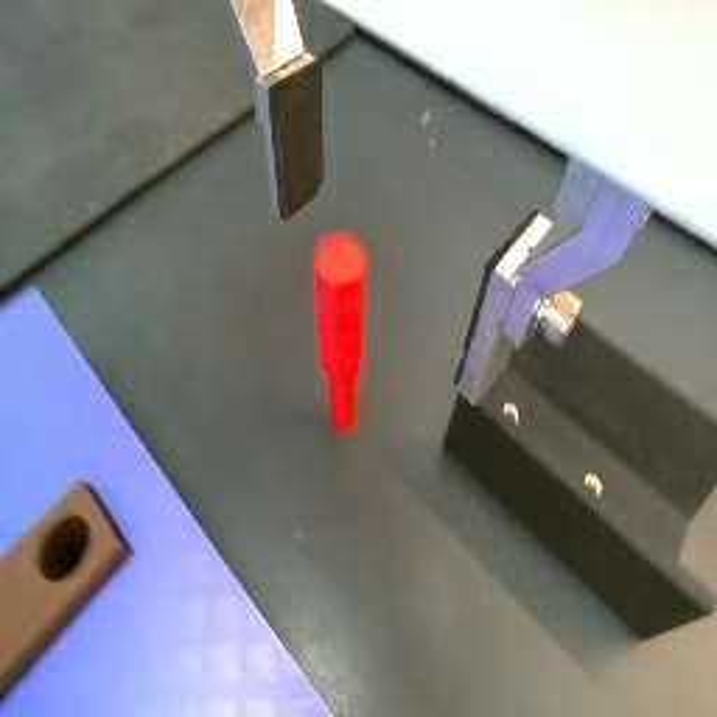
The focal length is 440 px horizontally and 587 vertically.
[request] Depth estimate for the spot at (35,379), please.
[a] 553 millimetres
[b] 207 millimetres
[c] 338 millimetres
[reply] [b] 207 millimetres
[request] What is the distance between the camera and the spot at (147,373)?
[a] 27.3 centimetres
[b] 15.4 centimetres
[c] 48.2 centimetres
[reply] [a] 27.3 centimetres
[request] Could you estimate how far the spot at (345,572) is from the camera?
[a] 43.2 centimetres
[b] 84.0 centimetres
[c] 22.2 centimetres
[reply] [c] 22.2 centimetres
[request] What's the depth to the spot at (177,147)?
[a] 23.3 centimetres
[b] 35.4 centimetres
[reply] [b] 35.4 centimetres
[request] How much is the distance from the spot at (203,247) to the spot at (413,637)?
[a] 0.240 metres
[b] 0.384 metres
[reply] [a] 0.240 metres
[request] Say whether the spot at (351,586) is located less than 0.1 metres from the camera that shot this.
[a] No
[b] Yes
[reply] [a] No
